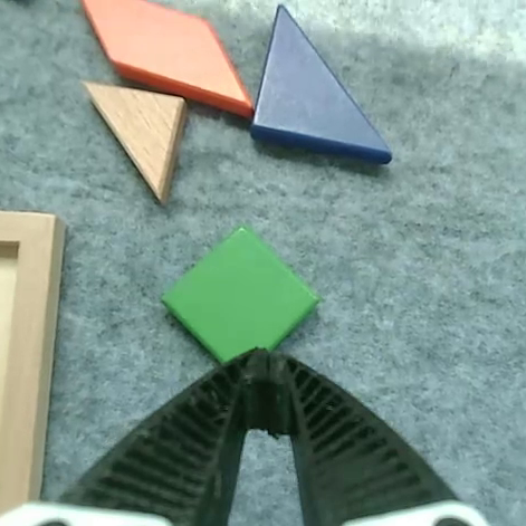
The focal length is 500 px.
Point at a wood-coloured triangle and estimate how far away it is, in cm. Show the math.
Position in the image: (146, 127)
Endpoints: (121, 144), (185, 101)
Size in the image = √((185 - 121)² + (144 - 101)²) = 77 px
True size ≈ 2.5 cm
Depth = focal length × true size / size in the image = 500 × 2.5 / 77 = 16.2 cm
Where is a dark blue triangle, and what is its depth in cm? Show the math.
Position in the image: (307, 101)
Endpoints: (258, 140), (339, 80)
Size in the image = √((339 - 258)² + (140 - 80)²) = 101 px
True size ≈ 3.4 cm
Depth = focal length × true size / size in the image = 500 × 3.4 / 101 = 16.8 cm
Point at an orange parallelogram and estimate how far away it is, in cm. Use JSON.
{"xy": [169, 50], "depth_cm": 16.9}
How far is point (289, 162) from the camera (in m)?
0.175
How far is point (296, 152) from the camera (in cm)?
17.5
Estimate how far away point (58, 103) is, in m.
0.172
